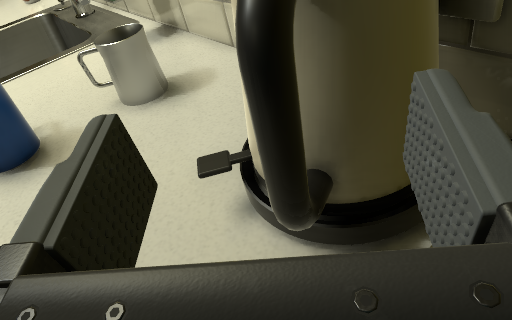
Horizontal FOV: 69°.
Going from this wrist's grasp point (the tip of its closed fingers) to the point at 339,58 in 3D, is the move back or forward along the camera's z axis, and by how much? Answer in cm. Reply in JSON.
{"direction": "forward", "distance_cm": 7.7}

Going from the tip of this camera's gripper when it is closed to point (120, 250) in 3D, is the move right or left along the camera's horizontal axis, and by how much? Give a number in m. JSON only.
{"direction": "left", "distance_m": 0.046}

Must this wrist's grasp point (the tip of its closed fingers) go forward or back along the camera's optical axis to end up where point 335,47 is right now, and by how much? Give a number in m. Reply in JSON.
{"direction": "forward", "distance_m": 0.073}

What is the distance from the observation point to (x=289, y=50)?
0.149 metres

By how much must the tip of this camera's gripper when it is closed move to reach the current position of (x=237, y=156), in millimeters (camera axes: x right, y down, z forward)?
(-19, 5, 190)

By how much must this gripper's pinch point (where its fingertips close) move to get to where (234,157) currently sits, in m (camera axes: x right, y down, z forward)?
(-0.022, 0.006, 0.190)

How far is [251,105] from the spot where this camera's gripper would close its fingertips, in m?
0.037

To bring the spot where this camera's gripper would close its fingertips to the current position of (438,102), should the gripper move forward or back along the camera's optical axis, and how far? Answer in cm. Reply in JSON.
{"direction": "back", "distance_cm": 3.2}

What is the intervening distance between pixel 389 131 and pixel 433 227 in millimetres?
142

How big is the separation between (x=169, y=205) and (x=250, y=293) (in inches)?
12.24

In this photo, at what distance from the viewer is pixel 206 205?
35.2 cm

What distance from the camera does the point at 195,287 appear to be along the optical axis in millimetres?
67

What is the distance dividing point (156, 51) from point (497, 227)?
693mm

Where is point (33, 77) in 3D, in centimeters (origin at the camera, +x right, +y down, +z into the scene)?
(-43.2, -16.0, 72.5)

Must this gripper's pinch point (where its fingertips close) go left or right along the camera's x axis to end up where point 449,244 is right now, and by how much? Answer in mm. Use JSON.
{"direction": "right", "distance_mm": 46}

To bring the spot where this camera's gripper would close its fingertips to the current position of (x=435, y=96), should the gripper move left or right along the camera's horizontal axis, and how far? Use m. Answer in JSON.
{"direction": "right", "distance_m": 0.045}

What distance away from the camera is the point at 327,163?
0.251m

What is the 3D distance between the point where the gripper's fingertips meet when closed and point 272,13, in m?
0.048

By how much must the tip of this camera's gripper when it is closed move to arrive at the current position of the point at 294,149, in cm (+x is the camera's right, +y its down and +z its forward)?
(1.4, 0.3, 4.4)

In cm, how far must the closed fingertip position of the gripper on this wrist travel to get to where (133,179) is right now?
4.9
